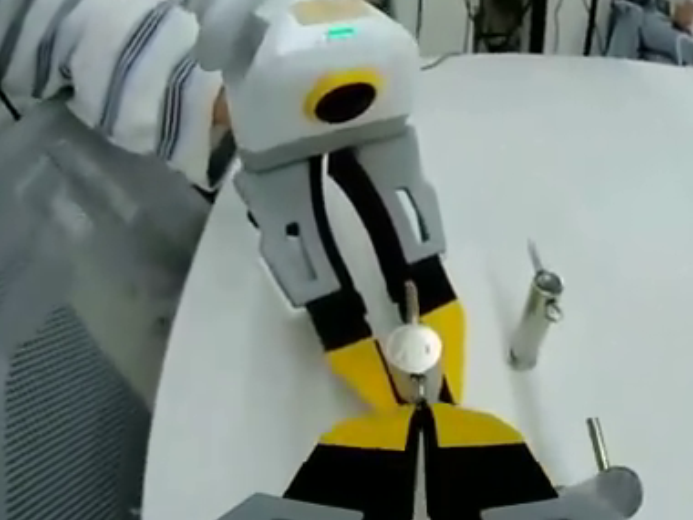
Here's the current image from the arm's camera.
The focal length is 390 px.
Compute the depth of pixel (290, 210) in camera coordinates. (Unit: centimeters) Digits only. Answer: 16.0
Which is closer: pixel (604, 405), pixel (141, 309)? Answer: pixel (604, 405)
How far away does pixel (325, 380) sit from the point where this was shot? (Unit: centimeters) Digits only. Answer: 19.3
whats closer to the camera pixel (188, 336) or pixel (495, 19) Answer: pixel (188, 336)
